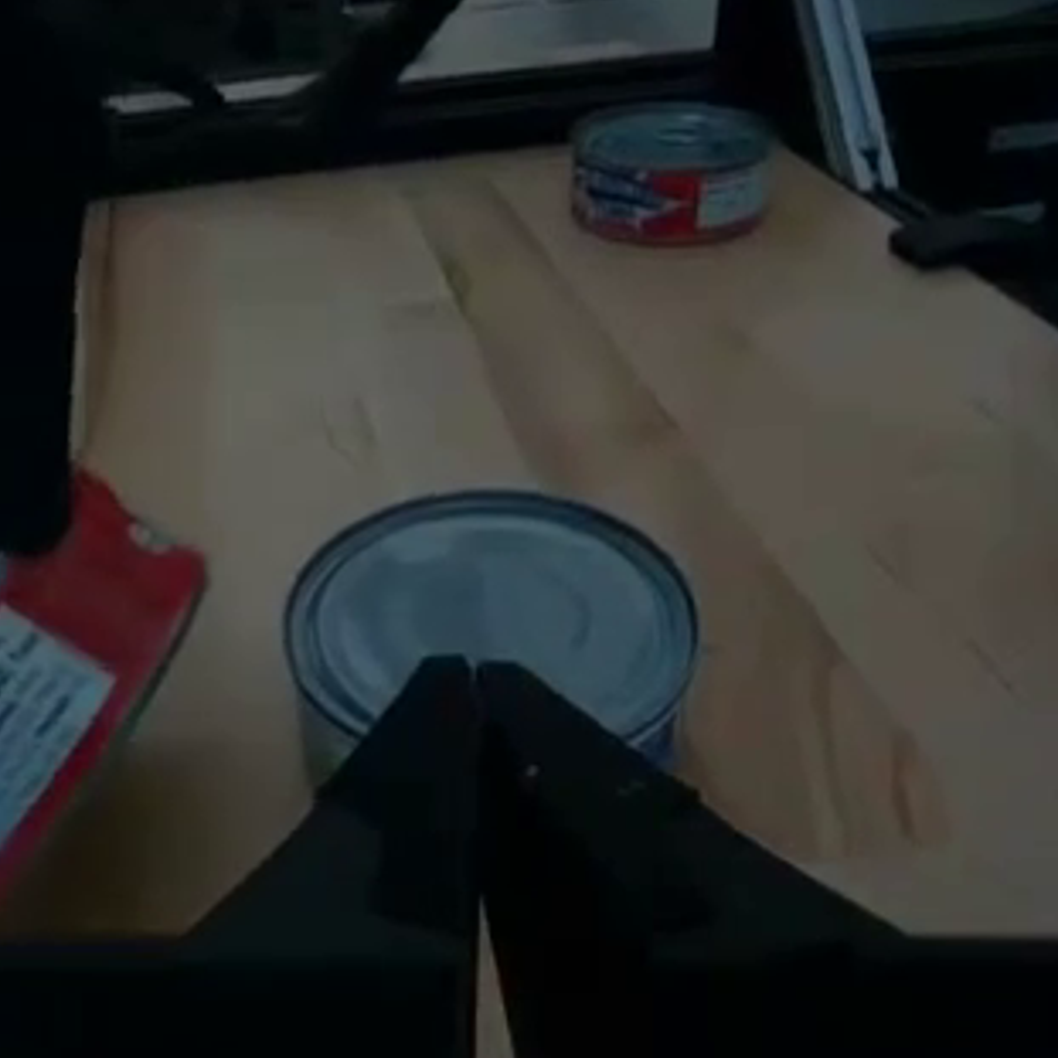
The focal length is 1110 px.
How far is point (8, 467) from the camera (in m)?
0.172
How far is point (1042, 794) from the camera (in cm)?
22.7
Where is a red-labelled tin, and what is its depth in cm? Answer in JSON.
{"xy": [671, 158], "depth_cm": 45.1}
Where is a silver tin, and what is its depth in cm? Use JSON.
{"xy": [484, 573], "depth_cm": 24.4}
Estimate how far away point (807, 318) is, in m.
0.401
